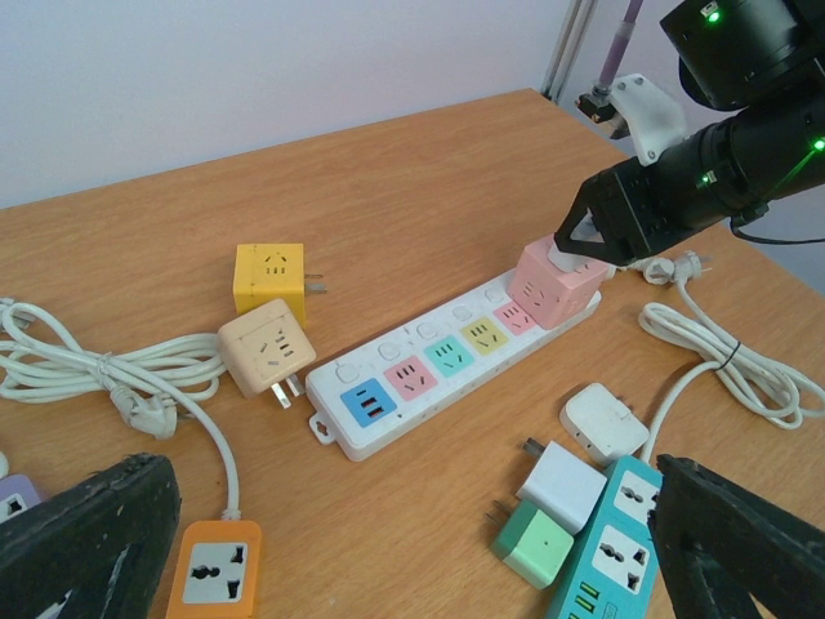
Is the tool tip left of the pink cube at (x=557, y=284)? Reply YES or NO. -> YES.
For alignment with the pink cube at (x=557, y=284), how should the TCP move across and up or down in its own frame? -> Right: 122 millimeters; down: 100 millimeters.
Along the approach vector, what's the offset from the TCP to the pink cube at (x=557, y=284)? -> Around 328 millimeters.
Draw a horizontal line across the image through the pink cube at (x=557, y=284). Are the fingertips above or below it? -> Below.
